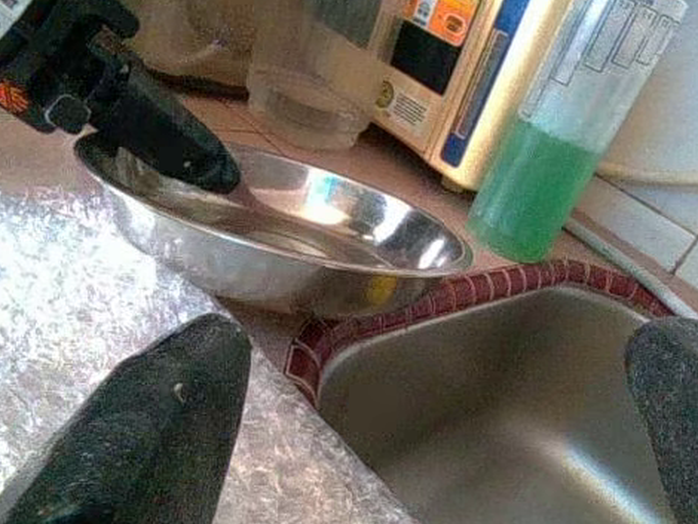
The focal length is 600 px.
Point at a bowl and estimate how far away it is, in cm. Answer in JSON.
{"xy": [309, 239], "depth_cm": 30.3}
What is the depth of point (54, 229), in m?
0.206
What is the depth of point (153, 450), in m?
0.063
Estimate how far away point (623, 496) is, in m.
0.452
